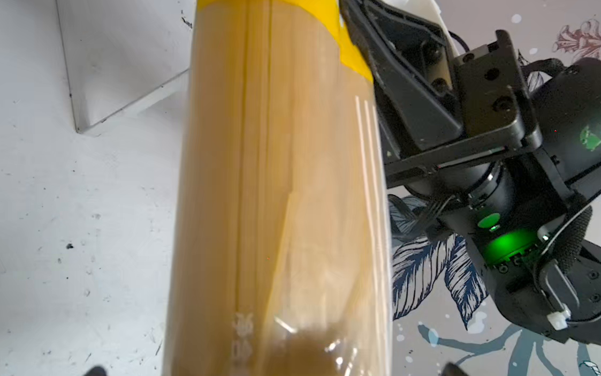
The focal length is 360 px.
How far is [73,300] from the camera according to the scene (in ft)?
0.658

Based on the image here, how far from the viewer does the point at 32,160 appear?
0.665 feet

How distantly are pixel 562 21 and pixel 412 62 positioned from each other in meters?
0.696

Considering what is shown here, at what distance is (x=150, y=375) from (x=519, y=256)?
0.835 ft

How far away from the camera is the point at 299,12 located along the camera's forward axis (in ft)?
0.349

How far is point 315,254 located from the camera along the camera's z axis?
0.297 feet

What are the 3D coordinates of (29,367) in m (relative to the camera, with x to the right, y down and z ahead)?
(-0.133, 0.082, 0.169)

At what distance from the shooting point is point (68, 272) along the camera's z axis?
0.203 meters

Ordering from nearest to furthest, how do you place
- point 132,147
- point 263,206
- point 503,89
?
point 263,206
point 503,89
point 132,147

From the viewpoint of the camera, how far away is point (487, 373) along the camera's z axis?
27.20 inches

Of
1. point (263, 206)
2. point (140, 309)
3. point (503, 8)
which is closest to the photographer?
point (263, 206)

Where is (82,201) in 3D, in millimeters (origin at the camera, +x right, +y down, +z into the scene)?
(-144, 8, 227)

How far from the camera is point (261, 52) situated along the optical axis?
0.098 metres

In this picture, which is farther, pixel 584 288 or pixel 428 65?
pixel 584 288

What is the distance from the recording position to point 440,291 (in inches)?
28.67

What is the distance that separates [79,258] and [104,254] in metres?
0.020

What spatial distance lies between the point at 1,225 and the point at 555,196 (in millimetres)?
330

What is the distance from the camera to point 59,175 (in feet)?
0.710

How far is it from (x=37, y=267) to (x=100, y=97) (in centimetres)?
13.9

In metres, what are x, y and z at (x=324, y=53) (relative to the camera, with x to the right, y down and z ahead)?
(0.007, -0.039, 0.110)

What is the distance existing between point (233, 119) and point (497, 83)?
0.145 metres

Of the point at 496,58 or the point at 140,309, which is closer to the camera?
the point at 496,58

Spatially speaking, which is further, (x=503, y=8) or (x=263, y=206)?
(x=503, y=8)
